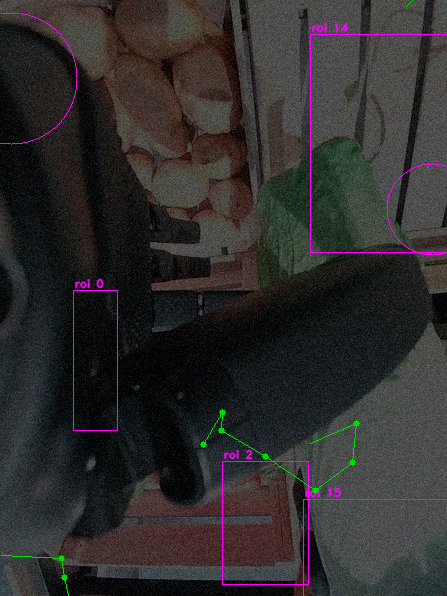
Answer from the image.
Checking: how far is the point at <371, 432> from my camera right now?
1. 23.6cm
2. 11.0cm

2

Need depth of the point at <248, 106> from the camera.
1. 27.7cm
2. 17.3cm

1

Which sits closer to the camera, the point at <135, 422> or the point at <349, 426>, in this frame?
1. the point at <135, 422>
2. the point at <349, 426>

1

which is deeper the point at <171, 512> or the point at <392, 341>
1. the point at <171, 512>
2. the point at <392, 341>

1

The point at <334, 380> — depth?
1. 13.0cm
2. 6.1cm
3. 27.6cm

2

